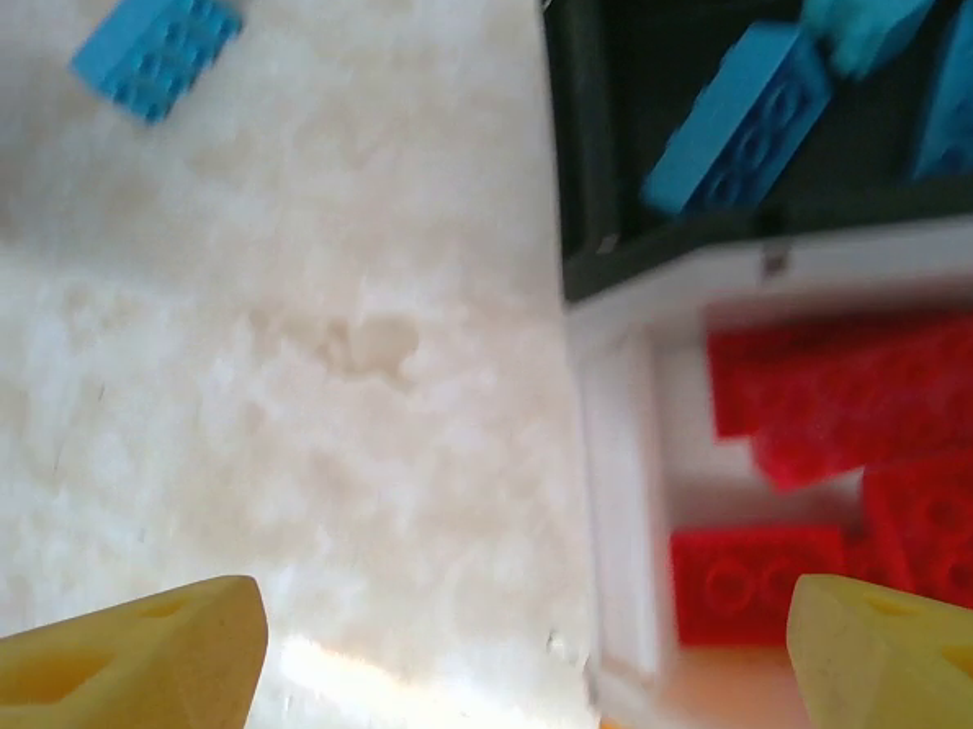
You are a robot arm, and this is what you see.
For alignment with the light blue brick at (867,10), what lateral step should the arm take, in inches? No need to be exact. Right 4 in
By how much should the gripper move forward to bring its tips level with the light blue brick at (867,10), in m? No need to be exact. 0.14 m
